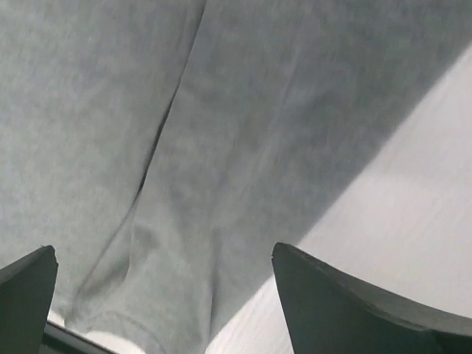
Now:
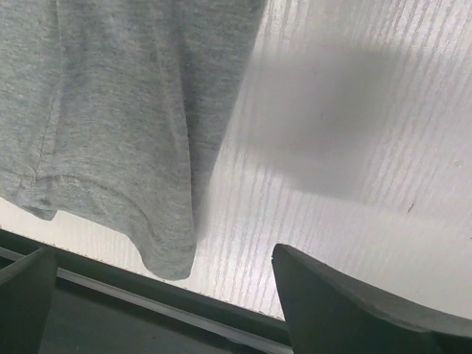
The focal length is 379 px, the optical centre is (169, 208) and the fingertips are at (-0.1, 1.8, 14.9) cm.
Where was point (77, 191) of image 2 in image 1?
[113, 321]
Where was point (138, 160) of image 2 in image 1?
[166, 316]
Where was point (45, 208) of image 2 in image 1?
[87, 331]
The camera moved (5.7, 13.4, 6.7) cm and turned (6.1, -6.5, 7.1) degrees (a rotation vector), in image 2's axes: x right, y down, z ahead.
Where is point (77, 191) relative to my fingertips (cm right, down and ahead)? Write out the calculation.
Match in image 1: (113, 321)
Lens distortion: small
With the camera's turn undone = (113, 321) rotated by (-6.1, 6.5, -7.1) degrees = (172, 369)
Parallax in y = 369 − 191 = 178 px
Pixels from centre = 369 − 208 = 161 px
Depth = (focal length × move down − pixels from centre × move ahead) ÷ parallax = (379 × 13.4 − 161 × 6.7) ÷ 178 = (5078.6 − 1078.7) ÷ 178 = 3999.9 ÷ 178 = 22.5 cm
Right of the camera = (x − centre x) × depth ÷ focal length = (77 − 169) × 22.5 ÷ 379 = -5.5 cm
Down from the camera = (y − centre y) × depth ÷ focal length = (191 − 208) × 22.5 ÷ 379 = -1.0 cm
From the fingertips = (right, down, depth) − fingertips = (-5.5, -1.0, 22.5) − (-0.1, 1.8, 14.9) = (-5.4, -2.8, 7.6) cm
Would closing now pinch that exact spot? no
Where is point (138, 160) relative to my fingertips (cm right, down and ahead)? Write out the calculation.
Match in image 1: (166, 316)
Lens distortion: small
With the camera's turn undone = (166, 316) rotated by (-6.1, 6.5, -7.1) degrees = (226, 359)
Parallax in y = 359 − 160 = 199 px
Pixels from centre = 359 − 208 = 151 px
Depth = (focal length × move down − pixels from centre × move ahead) ÷ parallax = (379 × 13.4 − 151 × 6.7) ÷ 199 = (5078.6 − 1011.7) ÷ 199 = 4066.9 ÷ 199 = 20.4 cm
Right of the camera = (x − centre x) × depth ÷ focal length = (138 − 169) × 20.4 ÷ 379 = -1.7 cm
Down from the camera = (y − centre y) × depth ÷ focal length = (160 − 208) × 20.4 ÷ 379 = -2.6 cm
From the fingertips = (right, down, depth) − fingertips = (-1.7, -2.6, 20.4) − (-0.1, 1.8, 14.9) = (-1.6, -4.4, 5.5) cm
Would closing now pinch that exact spot? no
